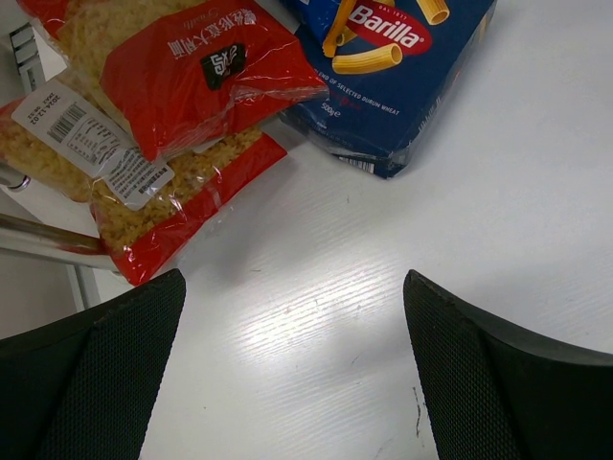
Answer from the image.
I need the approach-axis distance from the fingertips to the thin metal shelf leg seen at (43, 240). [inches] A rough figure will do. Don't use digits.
Three inches.
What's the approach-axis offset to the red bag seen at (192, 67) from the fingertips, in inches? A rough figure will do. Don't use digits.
Seven inches.
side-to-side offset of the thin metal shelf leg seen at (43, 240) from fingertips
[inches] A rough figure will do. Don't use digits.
Left seven inches.
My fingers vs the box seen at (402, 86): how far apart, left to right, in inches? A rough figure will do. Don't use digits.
Right three inches.
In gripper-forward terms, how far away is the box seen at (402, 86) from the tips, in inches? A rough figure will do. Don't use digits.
Nine inches.
